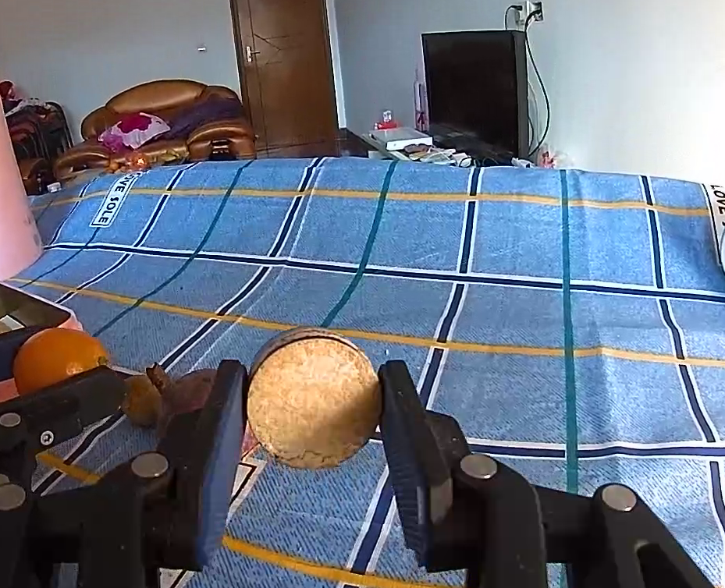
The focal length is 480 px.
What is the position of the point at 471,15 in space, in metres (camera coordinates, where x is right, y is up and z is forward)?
(0.516, 1.207, 1.827)

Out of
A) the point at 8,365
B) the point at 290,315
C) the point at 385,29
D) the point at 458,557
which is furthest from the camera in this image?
the point at 385,29

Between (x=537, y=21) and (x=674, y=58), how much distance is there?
2.116 feet

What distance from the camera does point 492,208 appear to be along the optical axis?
0.38 meters

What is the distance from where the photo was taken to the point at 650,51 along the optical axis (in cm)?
100.3

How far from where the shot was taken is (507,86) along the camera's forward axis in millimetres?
1462

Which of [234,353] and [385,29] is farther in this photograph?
[385,29]

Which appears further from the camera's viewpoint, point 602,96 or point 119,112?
point 119,112

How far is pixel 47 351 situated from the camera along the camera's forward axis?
142 mm

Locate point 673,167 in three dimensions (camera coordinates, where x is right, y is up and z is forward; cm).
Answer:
(84.8, 31.2, 105.9)

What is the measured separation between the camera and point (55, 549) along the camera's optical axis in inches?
2.26

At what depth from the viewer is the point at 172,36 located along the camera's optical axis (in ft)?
11.71

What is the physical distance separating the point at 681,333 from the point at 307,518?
0.26 meters

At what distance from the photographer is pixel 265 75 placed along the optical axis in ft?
13.25

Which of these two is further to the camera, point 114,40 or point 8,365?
point 114,40

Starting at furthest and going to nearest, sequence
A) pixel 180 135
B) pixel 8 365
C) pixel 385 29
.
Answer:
pixel 180 135 → pixel 385 29 → pixel 8 365

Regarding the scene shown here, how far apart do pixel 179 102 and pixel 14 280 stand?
11.640 feet

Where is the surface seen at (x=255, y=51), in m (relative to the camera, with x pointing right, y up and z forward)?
(-0.945, 2.218, 3.908)

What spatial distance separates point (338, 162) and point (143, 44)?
4.15 m

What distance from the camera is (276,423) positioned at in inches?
4.26

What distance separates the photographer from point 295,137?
14.455 ft

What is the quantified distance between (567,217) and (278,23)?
434.3 centimetres

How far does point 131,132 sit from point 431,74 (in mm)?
2313
